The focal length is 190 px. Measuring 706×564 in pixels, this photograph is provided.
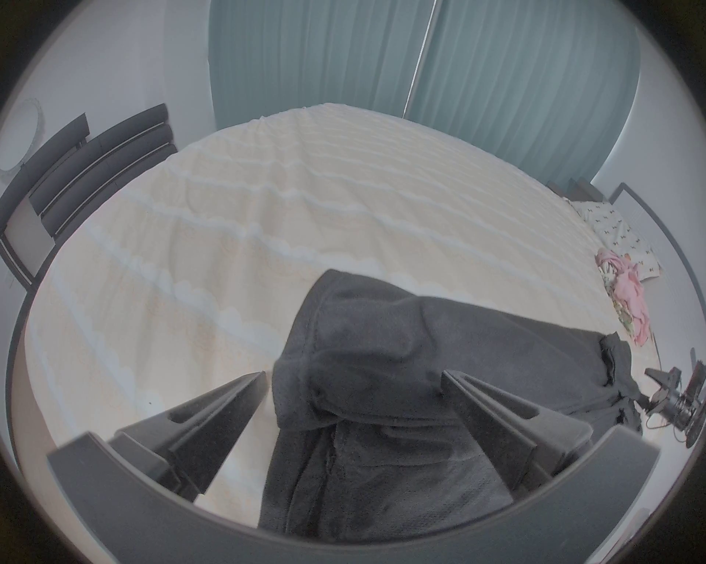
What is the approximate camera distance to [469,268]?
0.576ft

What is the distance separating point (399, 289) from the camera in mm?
133

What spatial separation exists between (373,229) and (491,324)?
0.135 meters

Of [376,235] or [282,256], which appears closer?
[282,256]

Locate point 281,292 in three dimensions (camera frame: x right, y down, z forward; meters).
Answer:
(-0.051, 0.007, 0.131)

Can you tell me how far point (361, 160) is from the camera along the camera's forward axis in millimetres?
293

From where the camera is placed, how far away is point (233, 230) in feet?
0.525

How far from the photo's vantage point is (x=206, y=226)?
0.520 ft

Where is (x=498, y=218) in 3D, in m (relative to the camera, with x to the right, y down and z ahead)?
(0.248, -0.108, 0.265)

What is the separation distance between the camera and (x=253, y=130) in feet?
1.122

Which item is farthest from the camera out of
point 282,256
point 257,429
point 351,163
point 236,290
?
point 351,163

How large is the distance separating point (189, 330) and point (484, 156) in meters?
1.028

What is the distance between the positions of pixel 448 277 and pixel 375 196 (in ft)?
0.429

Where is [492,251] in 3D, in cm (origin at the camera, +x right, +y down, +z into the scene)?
(17.5, -3.9, 20.3)

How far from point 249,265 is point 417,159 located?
0.398 meters

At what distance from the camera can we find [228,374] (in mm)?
93

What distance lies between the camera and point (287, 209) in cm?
18.5

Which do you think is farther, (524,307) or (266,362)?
(524,307)

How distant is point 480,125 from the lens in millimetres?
887

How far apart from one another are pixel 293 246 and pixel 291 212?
0.163ft

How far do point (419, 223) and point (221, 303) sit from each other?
0.205m

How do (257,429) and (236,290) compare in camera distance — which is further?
(236,290)

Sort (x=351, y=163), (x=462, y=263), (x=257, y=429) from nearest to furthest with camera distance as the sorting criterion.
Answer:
(x=257, y=429) → (x=462, y=263) → (x=351, y=163)
